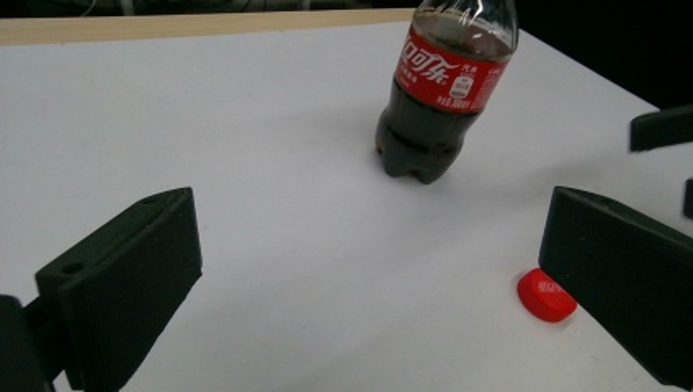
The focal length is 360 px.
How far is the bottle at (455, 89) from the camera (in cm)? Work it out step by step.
Actual size ≈ 5.8 cm
Opposite edges: (396, 69), (488, 100)
Size in pixels = √((488 - 396)² + (100 - 69)²) = 97 px
Depth = focal length · actual size / size in pixels = 360 · 5.8 / 97 = 21.5 cm
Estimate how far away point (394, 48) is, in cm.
41.9
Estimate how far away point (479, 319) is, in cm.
19.6
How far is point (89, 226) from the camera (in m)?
0.187
